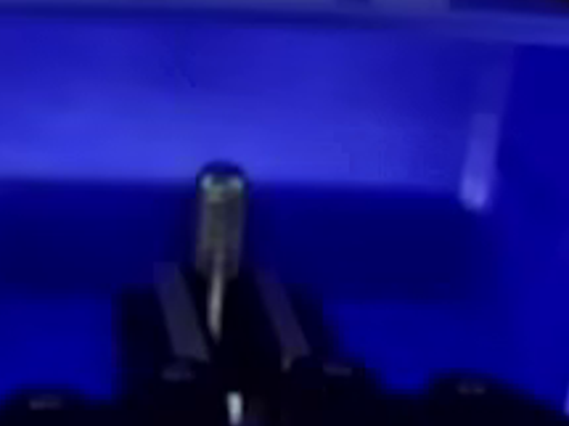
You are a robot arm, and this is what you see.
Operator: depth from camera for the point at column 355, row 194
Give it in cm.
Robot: The camera sees the point at column 355, row 194 at a depth of 26.4cm.
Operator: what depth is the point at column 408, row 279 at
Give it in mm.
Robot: The point at column 408, row 279 has a depth from the camera of 274mm.
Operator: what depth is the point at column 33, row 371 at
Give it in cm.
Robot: The depth of the point at column 33, row 371 is 22.5cm.
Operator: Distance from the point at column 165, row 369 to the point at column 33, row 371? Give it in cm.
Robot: As the crow flies, the point at column 33, row 371 to the point at column 165, row 369 is 9.7cm.
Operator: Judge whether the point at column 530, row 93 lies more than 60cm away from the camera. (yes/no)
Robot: No
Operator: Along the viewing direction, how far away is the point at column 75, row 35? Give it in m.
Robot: The range from the camera to the point at column 75, row 35 is 0.237m.
